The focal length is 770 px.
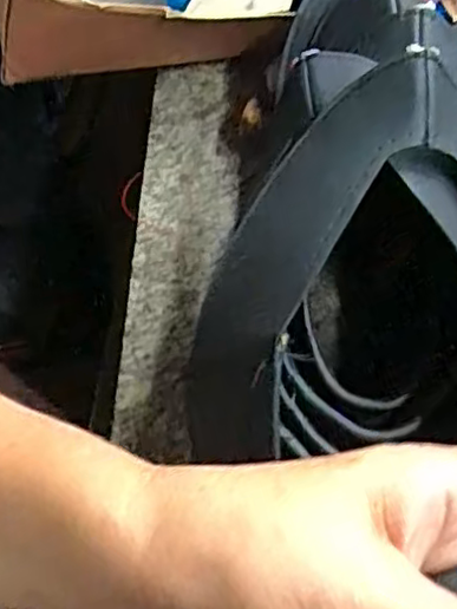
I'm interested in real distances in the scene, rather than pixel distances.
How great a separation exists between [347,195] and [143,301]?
17.7cm

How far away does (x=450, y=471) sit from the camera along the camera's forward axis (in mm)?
225

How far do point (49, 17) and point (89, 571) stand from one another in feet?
1.196

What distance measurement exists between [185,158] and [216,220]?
0.055 meters

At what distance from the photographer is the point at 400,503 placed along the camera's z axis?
21.8 cm

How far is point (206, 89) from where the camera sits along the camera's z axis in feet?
1.831

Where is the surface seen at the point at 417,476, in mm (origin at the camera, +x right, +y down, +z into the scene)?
(51, 46, 222)

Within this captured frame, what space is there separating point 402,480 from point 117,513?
78mm

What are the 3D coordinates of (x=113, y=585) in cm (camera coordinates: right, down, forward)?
(-3.0, 7.3, 21.9)

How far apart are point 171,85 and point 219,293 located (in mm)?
235

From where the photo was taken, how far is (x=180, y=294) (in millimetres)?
491

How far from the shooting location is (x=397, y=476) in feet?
0.725

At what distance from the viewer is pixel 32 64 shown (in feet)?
1.670

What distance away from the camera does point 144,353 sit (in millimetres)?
477

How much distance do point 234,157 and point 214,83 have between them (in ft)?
0.227

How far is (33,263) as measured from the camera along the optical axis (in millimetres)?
690

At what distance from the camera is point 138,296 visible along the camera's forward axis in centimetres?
49.3

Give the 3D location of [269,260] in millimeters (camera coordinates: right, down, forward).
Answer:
(20, -22, 375)
